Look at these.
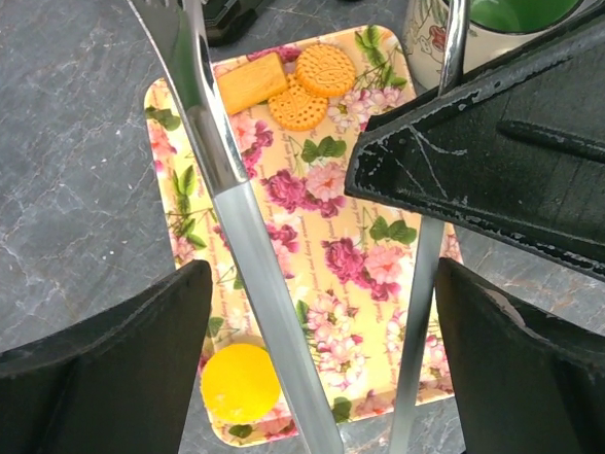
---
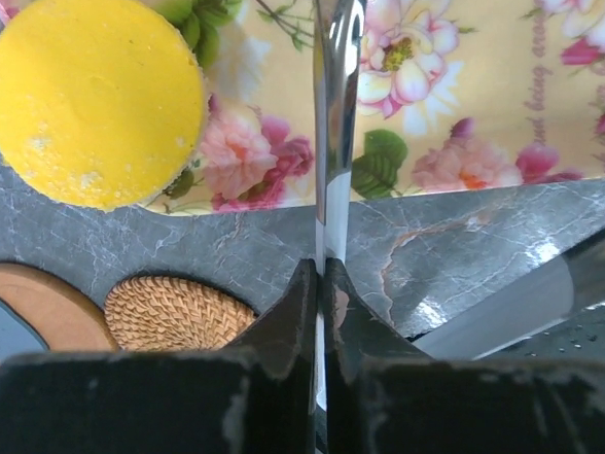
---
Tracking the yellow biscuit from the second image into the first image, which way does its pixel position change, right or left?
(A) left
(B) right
B
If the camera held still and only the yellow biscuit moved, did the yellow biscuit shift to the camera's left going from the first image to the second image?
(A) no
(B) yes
B
